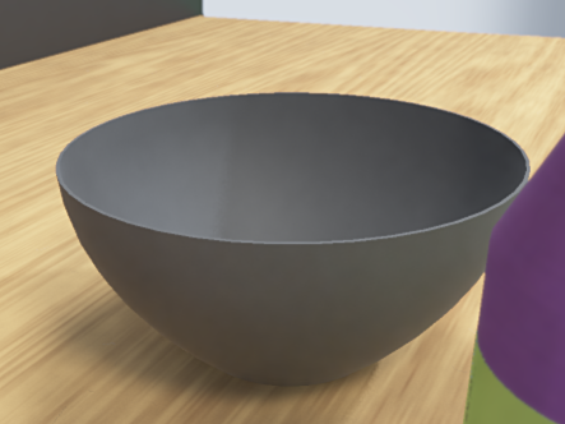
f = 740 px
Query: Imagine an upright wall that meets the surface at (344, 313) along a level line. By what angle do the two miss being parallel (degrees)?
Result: 22
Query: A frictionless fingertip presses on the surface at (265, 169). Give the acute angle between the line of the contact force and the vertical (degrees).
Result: 62
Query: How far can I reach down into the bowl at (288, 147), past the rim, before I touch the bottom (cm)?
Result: 9.1
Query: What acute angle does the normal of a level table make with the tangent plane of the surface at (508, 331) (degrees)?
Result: 0
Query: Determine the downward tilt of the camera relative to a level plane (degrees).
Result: 23
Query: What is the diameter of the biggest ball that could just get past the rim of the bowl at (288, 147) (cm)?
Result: 20.0
